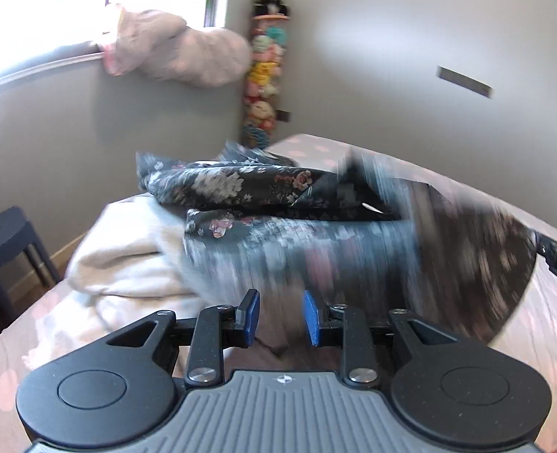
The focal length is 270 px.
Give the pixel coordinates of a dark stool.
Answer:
(8, 238)

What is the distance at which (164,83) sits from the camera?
121.1 cm

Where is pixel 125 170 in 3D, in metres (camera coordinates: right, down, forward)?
(-0.797, -0.290, 1.221)

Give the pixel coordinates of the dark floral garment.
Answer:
[246,191]

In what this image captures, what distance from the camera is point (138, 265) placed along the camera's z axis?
311mm

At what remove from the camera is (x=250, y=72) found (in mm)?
1758

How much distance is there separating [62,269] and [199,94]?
1.265m

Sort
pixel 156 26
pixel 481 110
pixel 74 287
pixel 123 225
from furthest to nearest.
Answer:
pixel 481 110 > pixel 156 26 > pixel 123 225 > pixel 74 287

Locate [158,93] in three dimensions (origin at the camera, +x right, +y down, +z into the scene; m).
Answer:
(-0.641, -0.706, 1.206)

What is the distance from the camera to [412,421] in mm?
39

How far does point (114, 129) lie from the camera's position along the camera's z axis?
106.0 cm

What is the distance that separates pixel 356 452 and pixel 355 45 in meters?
2.047

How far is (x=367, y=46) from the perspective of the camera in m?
1.490

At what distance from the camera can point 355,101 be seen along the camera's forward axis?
5.672 feet

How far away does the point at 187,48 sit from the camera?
1101mm

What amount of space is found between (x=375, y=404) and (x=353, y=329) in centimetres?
3.4

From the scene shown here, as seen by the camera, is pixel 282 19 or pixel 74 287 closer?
pixel 74 287

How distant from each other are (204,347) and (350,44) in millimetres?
2033

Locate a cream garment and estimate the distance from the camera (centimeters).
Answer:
(129, 257), 32.1 centimeters

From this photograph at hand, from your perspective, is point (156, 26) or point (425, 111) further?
point (425, 111)
